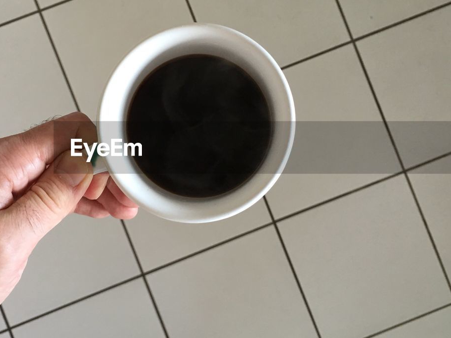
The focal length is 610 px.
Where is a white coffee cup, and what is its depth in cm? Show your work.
Pixel: (180, 48)
Opposite edges: (163, 217), (226, 27)
Size in the image = √((226 - 163)² + (217 - 27)²) = 200 px
Real size ≈ 9.0 cm
Distance from the camera = focal length · real size / size in the image = 610 · 9.0 / 200 = 27.4 cm
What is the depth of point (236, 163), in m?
0.29
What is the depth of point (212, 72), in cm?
29.7
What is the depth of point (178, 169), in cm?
30.0
